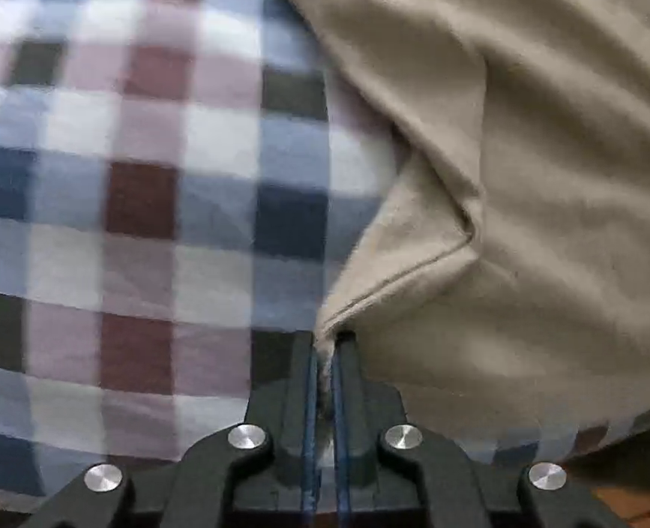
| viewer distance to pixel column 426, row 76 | 169 mm. |
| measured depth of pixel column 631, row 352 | 184 mm. |
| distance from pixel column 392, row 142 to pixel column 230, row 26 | 80 mm. |
